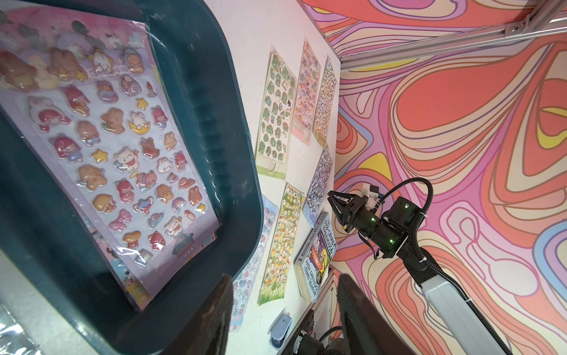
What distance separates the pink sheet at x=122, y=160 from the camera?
16.9 cm
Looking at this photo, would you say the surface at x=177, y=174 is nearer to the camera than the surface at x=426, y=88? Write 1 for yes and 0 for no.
1
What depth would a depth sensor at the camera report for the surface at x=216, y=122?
22.0 cm
